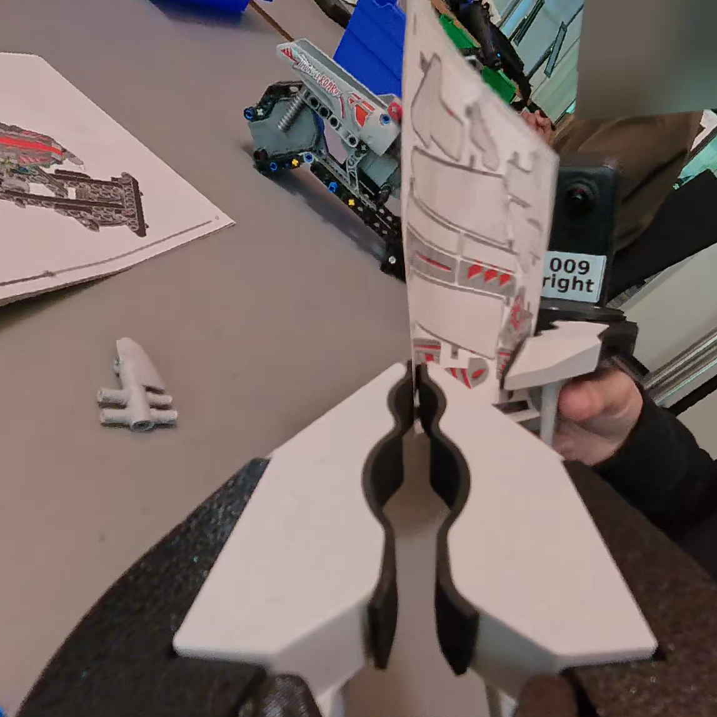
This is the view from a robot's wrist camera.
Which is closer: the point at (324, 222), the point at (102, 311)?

The point at (102, 311)

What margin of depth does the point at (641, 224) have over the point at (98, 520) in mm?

~1028 mm

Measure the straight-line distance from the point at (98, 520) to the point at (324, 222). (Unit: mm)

~287 mm

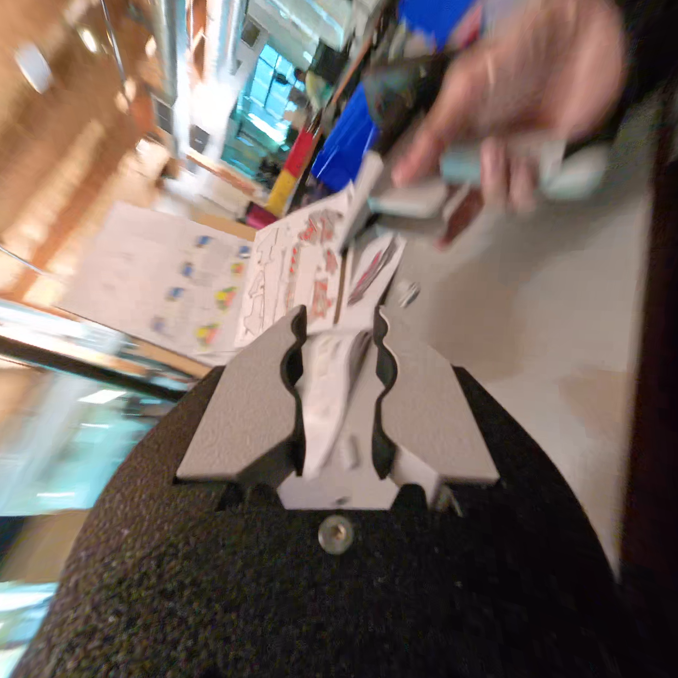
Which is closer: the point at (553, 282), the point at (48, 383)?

The point at (553, 282)

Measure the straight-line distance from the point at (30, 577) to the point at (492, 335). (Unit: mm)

~2236 mm

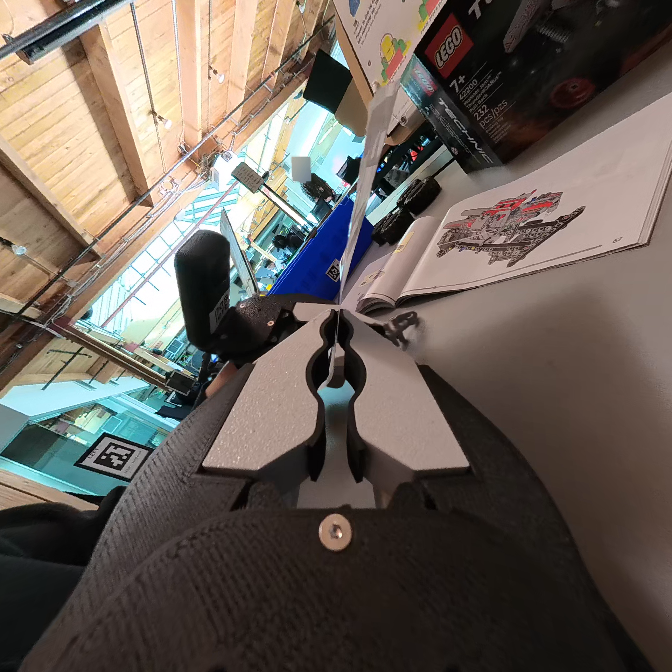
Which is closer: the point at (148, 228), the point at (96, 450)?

The point at (96, 450)

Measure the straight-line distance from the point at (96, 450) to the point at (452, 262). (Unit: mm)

~2196 mm

